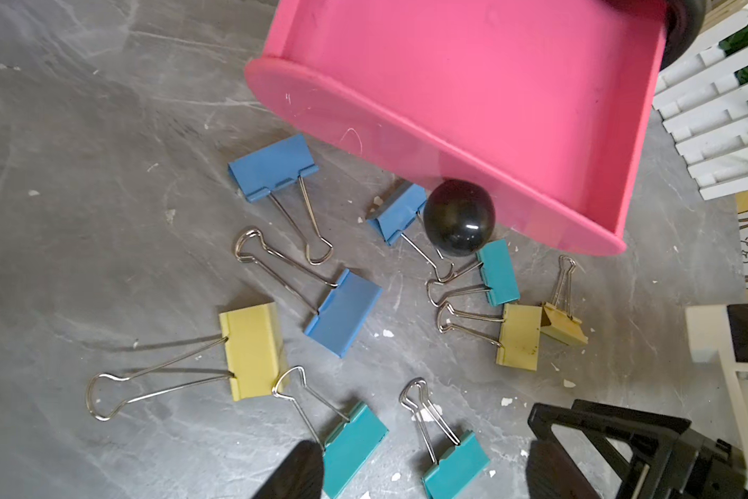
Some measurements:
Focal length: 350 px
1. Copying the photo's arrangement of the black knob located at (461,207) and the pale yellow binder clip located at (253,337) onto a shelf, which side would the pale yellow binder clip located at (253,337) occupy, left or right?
Left
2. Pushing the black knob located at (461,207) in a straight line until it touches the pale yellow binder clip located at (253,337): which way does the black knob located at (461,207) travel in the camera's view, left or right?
Left
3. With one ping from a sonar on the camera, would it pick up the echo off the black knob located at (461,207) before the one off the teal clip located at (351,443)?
Yes
